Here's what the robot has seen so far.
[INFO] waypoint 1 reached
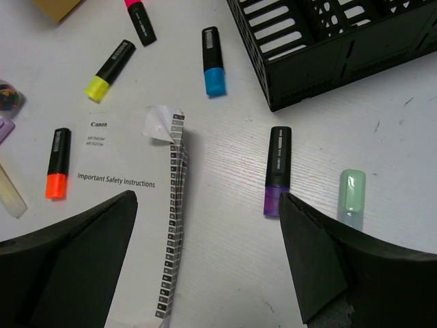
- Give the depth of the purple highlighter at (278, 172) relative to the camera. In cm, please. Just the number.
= 30.0
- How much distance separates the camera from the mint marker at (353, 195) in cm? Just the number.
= 27.7
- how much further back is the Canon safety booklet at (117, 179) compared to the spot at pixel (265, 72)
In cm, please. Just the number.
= 9.4
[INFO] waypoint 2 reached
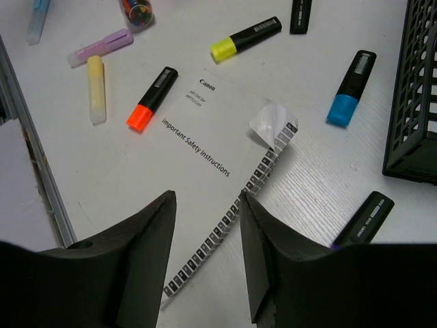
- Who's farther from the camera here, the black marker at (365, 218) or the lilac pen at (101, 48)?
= lilac pen
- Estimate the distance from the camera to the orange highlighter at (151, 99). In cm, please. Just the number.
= 37.8
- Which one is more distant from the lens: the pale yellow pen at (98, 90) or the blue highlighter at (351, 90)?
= pale yellow pen
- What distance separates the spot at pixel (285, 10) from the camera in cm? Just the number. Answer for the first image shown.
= 36.7
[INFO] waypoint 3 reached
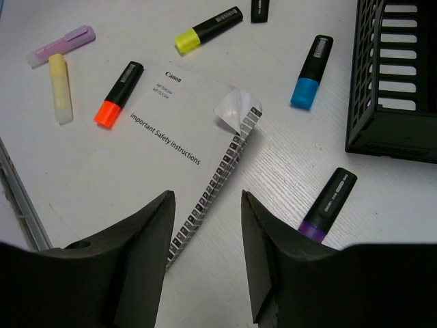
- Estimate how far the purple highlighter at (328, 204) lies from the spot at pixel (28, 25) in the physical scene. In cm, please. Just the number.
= 57.7
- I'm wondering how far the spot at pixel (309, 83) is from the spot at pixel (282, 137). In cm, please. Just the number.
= 7.4
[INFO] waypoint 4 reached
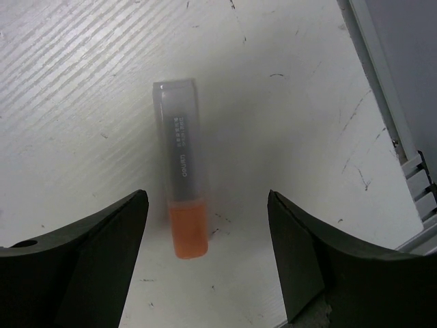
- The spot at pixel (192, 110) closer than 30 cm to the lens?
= yes
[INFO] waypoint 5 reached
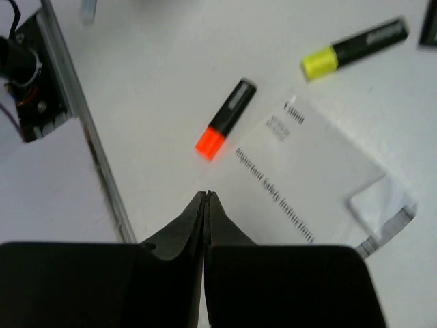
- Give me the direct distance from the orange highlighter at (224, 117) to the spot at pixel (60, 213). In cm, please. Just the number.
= 30.1
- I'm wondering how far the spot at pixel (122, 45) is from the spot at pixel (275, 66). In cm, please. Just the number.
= 24.5
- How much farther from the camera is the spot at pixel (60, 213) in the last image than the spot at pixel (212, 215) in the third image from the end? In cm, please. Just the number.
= 10.0
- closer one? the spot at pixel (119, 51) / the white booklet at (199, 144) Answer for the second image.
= white booklet at (199, 144)
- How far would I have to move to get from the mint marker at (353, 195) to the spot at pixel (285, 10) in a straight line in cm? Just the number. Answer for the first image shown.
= 26.6
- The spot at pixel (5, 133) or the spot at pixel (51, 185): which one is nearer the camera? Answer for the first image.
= spot at pixel (51, 185)
